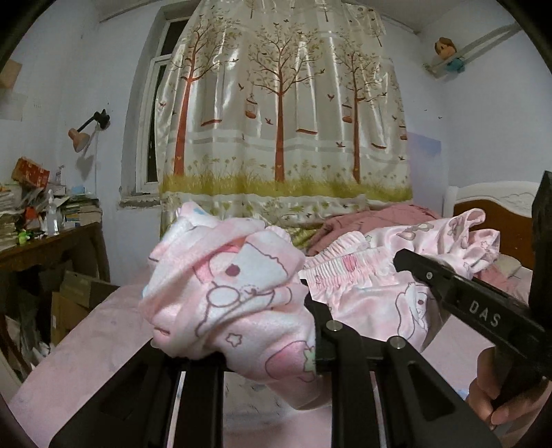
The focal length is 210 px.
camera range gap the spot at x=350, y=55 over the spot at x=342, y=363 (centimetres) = 84.8
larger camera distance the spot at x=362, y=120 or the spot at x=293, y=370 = spot at x=362, y=120
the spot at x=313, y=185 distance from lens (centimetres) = 103.2
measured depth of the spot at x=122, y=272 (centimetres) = 104.5
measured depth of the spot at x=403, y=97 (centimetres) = 104.9
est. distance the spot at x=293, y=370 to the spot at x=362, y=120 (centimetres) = 130.8
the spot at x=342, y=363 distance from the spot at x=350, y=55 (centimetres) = 147.8
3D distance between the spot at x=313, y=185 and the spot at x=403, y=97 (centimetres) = 98.6
